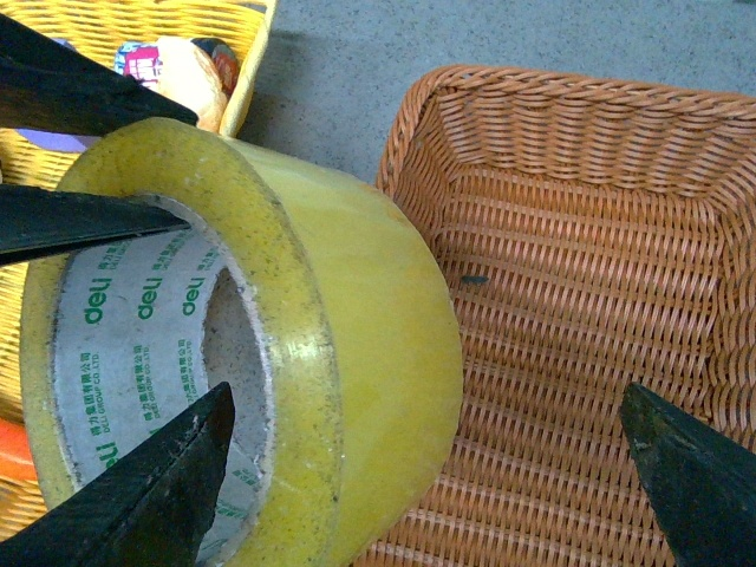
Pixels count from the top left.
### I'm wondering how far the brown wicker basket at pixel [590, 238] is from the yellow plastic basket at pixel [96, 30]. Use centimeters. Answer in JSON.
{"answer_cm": 41.6}

